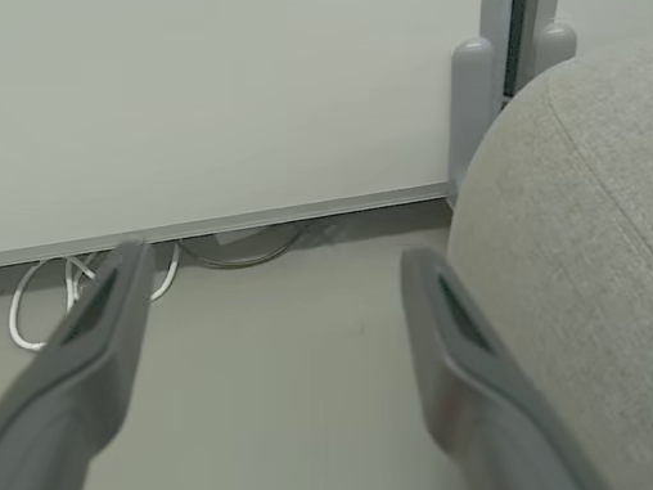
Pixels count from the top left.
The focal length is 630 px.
Pixel x=315, y=382 sits 61 cm from the camera.
Comparing how far pixel x=634, y=400 and the pale wall panel near x=43, y=3 are from the camera, the nearer is pixel x=634, y=400.
The nearer to the camera, of pixel x=135, y=184 and pixel x=539, y=417, is pixel x=539, y=417.
